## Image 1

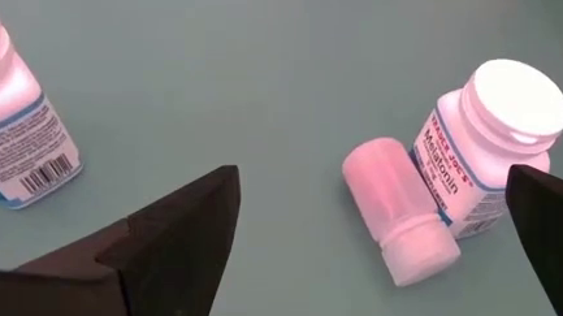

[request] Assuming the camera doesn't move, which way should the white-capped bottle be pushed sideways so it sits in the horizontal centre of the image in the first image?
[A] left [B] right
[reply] [A] left
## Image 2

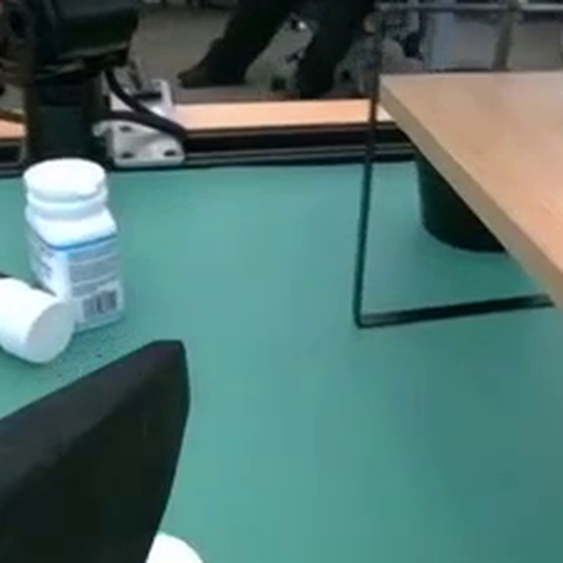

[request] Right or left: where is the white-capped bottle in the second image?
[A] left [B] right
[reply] [A] left
